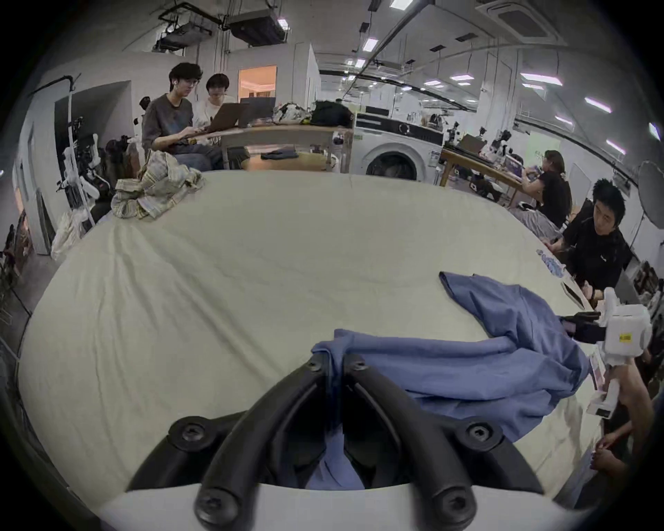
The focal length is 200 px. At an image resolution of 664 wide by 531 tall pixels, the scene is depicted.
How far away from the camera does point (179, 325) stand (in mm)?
204

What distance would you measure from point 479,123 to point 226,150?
6.588 m

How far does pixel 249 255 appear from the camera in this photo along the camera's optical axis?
0.321m

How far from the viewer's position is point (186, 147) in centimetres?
90.9

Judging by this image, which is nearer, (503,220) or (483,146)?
(503,220)

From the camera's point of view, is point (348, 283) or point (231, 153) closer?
point (348, 283)

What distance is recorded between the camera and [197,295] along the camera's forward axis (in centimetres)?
24.5

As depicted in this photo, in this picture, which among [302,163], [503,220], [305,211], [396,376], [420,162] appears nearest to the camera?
[396,376]

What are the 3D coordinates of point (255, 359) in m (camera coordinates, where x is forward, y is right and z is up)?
(0.196, -0.086, -0.105)

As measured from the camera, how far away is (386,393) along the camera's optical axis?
0.066 metres

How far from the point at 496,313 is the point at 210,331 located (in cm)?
42.2

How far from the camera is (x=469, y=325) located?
9.97 inches

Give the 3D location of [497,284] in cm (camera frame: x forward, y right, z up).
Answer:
(29.4, 32.0, -3.6)

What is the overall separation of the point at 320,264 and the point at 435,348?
0.702 ft

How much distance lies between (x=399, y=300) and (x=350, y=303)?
0.246 feet

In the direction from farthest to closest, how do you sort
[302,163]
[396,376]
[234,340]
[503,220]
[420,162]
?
1. [302,163]
2. [420,162]
3. [503,220]
4. [234,340]
5. [396,376]

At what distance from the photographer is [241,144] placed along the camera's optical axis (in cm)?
106.9

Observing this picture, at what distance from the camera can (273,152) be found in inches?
59.52

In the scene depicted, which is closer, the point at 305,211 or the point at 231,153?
the point at 305,211

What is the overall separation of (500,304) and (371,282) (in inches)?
9.40

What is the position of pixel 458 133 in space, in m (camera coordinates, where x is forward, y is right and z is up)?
(4.285, 3.821, 4.045)

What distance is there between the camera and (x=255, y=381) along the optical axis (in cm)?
17.7

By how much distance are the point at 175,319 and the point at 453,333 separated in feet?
1.290
